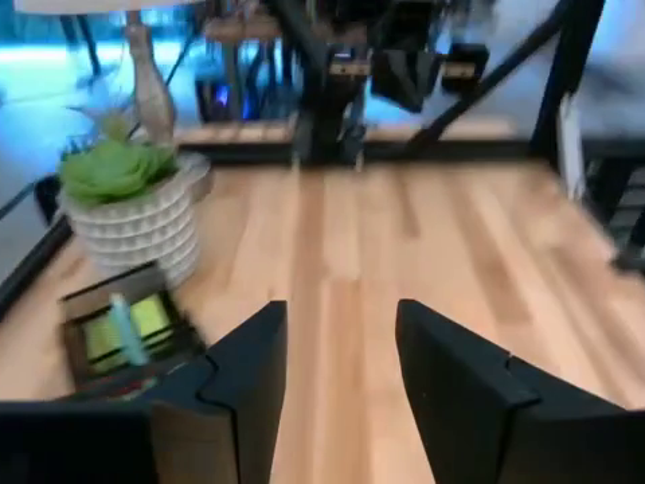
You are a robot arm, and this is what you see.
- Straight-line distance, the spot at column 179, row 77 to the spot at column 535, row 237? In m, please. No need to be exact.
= 3.23
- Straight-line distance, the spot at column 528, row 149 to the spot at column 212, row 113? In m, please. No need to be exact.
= 2.11
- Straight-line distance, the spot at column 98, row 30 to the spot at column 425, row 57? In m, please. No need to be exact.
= 4.54
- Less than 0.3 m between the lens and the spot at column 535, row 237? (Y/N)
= N
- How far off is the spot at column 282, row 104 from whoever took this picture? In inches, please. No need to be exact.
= 110
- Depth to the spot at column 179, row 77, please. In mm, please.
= 3236
